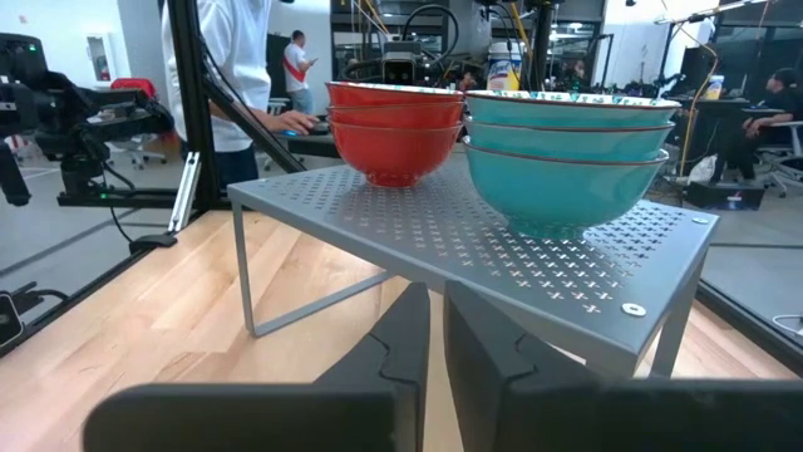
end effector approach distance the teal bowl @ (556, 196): 105 millimeters
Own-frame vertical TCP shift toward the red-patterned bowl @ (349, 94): up
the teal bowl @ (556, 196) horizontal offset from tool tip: 70 millimeters to the right
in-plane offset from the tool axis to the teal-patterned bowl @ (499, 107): 42 millimeters to the right, then 41 millimeters up
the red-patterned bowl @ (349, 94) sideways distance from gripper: 47 millimeters to the left
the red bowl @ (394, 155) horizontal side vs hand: left
